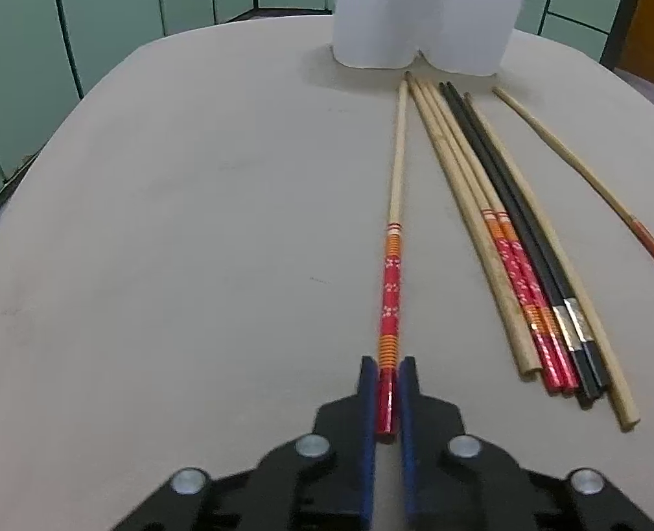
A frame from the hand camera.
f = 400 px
### Not the pixel distance, the real one: how far is the point at (x=94, y=376) from the point at (x=212, y=327)?
51mm

### Not the pixel distance, the real one: how far is the point at (x=268, y=165) from the point at (x=608, y=57)?
2300mm

### Not the pixel distance, the real one: how far is the point at (x=608, y=117) from the point at (x=418, y=56)?
172mm

### what's the gap in depth from the point at (x=268, y=165) to the point at (x=418, y=56)
101mm

